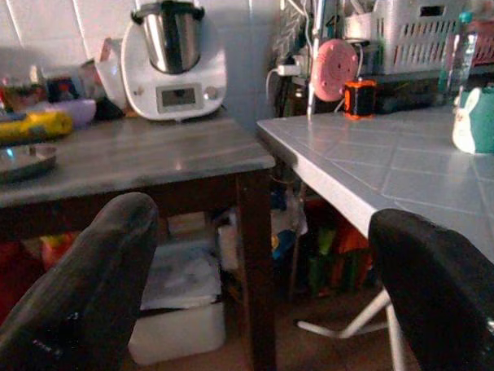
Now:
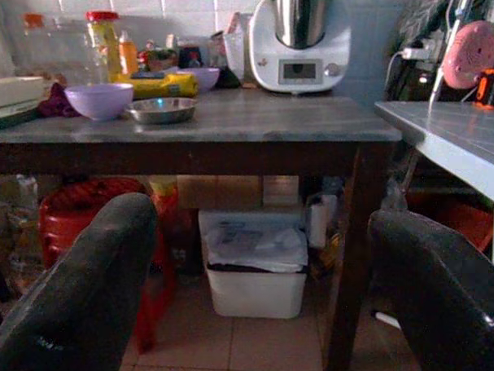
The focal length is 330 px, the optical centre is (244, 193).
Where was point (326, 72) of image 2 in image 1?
[206, 95]
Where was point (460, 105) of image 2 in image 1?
[333, 116]
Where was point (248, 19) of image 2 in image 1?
[120, 45]
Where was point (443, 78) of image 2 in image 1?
[315, 92]
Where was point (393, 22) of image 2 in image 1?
[267, 39]
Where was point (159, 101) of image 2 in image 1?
[10, 153]
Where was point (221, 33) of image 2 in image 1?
[93, 61]
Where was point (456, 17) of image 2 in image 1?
[315, 36]
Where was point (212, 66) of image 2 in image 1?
[88, 97]
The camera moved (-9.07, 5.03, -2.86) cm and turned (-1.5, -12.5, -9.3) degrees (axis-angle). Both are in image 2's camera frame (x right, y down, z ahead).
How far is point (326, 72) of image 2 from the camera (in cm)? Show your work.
Match in image 1: (206, 95)
Lens distortion: small
Without the rotation = (206, 95) rotated by (1.5, 12.5, 9.3) degrees = (295, 86)
Parallax in x = 295 - 326 = -31 px
Pixels from centre = 295 - 244 = 51 px
Depth = (focal length * move right - pixels from centre * move ahead) / parallax = (330 * (-9.07) - 51 * (-2.86)) / (-31) = (-2993.1 - (-145.86)) / (-31) = -2847.24 / (-31) = 91.8 cm
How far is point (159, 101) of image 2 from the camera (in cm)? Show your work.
Match in image 1: (10, 153)
Lens distortion: small
Without the rotation = (10, 153) rotated by (1.5, 12.5, 9.3) degrees = (113, 121)
Parallax in x = 113 - 159 = -46 px
Pixels from centre = 113 - 244 = -131 px
Depth = (focal length * move right - pixels from centre * move ahead) / parallax = (330 * (-9.07) - (-131) * (-2.86)) / (-46) = (-2993.1 - 374.66) / (-46) = -3367.76 / (-46) = 73.2 cm
